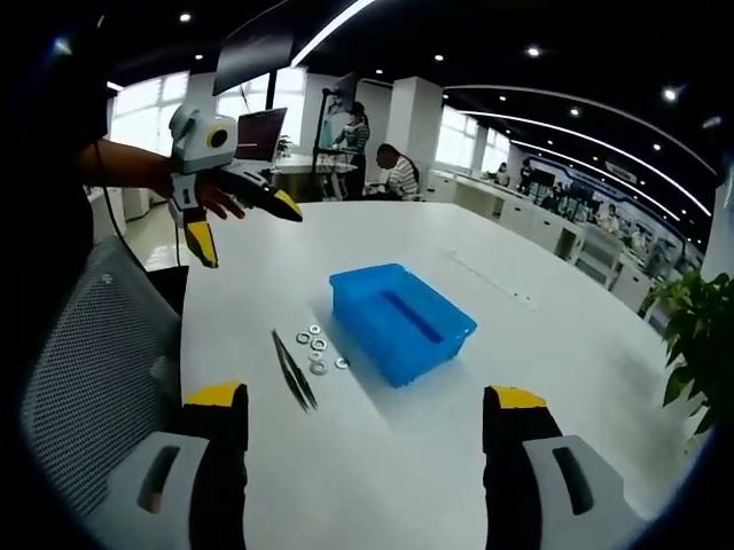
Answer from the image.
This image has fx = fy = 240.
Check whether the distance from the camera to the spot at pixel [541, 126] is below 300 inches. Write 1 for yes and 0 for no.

1

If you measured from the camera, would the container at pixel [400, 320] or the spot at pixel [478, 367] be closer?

Comparing how far the container at pixel [400, 320] and the spot at pixel [478, 367] are from the camera, the nearer is the spot at pixel [478, 367].

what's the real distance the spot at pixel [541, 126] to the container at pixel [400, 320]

distance from the spot at pixel [541, 126] to the container at pixel [400, 320] is roughly 231.3 inches

